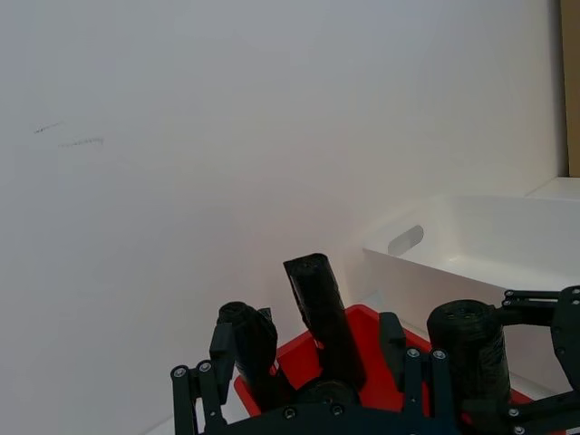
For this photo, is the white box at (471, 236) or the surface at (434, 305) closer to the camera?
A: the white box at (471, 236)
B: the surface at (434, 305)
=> B
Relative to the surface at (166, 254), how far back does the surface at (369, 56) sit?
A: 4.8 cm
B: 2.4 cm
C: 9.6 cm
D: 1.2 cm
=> C
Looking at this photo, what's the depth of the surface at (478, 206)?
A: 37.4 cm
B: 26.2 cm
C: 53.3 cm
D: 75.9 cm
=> C
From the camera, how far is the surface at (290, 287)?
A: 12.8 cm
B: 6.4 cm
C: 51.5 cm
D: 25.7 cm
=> C
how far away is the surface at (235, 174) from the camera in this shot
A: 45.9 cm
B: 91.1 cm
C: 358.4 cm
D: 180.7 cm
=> A
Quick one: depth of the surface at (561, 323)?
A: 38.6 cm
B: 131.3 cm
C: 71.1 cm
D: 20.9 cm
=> D
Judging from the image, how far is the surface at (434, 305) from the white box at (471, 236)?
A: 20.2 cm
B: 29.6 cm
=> A
